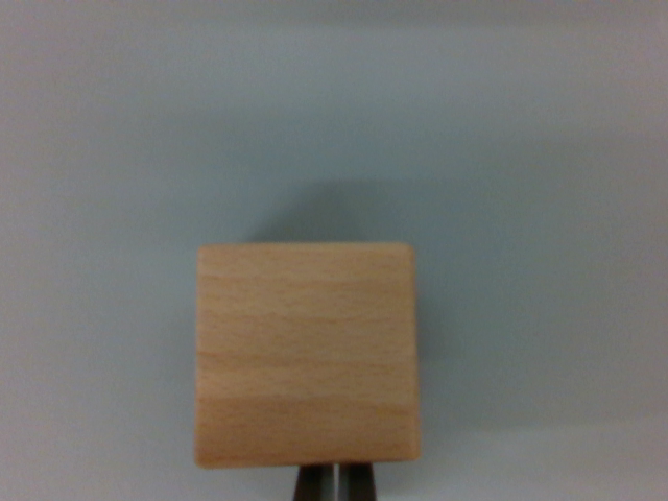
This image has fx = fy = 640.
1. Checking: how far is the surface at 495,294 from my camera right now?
The estimated depth of the surface at 495,294 from the camera is 17.4 cm.
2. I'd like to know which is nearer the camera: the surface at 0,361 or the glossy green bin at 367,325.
I don't see a glossy green bin.
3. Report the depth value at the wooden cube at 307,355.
Looking through the camera, the wooden cube at 307,355 is about 11.4 cm away.
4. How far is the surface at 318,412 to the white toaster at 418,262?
I don't see the white toaster anywhere in the frame.
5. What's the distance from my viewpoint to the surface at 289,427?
In this image, the depth of the surface at 289,427 is roughly 11.2 cm.
